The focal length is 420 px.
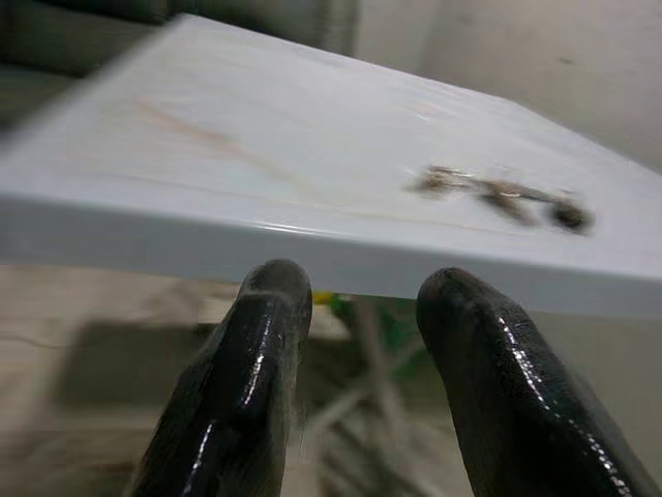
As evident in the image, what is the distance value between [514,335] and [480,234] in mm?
256

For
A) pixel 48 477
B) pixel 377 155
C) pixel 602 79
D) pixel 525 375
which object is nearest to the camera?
pixel 525 375

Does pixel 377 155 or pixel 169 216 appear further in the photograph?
pixel 377 155

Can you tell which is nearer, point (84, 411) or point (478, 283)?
point (478, 283)

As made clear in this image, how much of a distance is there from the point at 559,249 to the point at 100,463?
892 millimetres

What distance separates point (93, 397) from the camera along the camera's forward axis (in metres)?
0.886

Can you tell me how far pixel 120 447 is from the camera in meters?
0.830

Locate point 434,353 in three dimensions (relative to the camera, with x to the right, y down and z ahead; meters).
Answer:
(0.023, 0.024, 0.096)

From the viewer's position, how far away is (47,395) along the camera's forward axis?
0.869 metres

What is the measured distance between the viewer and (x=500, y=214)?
0.353 metres

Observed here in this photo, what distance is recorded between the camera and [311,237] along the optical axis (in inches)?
10.04

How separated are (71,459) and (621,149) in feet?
4.169

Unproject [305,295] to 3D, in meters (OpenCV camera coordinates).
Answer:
(-0.007, 0.011, 0.095)

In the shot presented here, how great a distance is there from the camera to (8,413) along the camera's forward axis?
2.718ft

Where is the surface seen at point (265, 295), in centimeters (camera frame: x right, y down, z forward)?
(-1.3, 0.9, 7.7)

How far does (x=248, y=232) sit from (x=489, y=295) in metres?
0.185

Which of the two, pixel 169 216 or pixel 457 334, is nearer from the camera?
pixel 457 334

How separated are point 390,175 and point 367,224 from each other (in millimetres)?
100

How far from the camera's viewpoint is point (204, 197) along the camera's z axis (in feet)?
0.842

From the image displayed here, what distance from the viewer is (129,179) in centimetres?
25.2

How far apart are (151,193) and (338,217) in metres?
0.115

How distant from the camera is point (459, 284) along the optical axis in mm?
90

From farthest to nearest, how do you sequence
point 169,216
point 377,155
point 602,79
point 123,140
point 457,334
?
1. point 602,79
2. point 377,155
3. point 123,140
4. point 169,216
5. point 457,334
